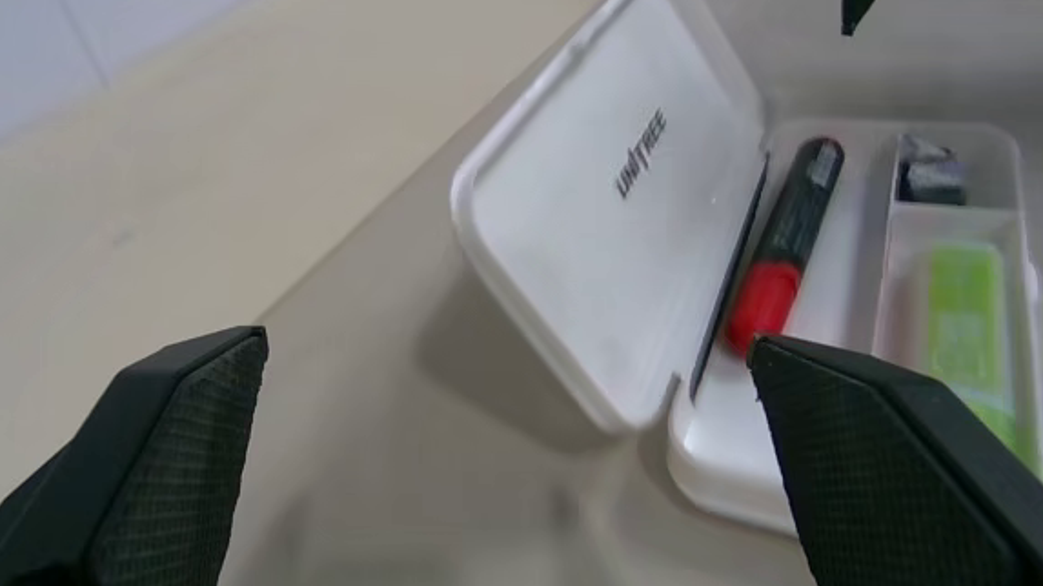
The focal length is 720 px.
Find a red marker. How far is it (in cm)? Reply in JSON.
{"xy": [779, 261], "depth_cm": 24.0}
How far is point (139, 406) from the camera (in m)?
0.072
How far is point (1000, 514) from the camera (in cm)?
6.0
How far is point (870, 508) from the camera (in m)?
0.075
